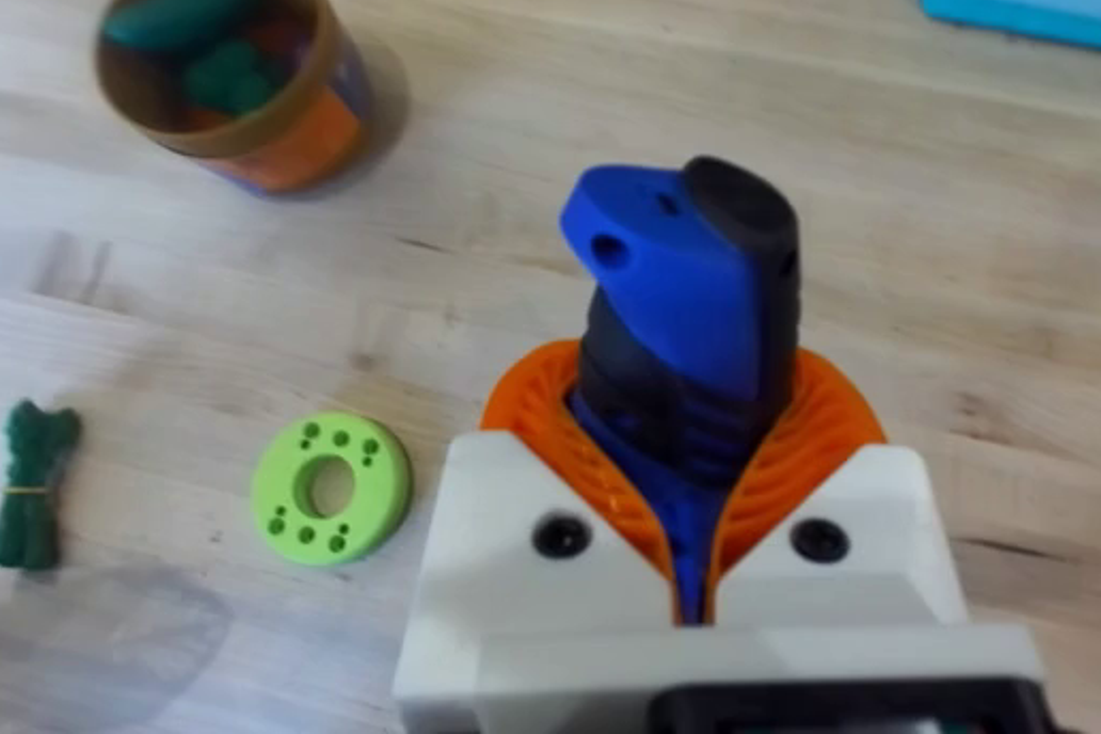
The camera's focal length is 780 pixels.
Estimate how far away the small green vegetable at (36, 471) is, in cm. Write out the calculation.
Real span ≈ 9.6 cm
Endpoints: (20, 568), (47, 410)
Span in pixels = √((47 − 20)² + (568 − 410)²) = 160 px
Distance = focal length × real span ÷ span in pixels = 780 × 9.6 ÷ 160 = 46.8 cm
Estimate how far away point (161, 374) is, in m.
0.515
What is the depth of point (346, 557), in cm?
45.1
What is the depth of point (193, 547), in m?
0.479
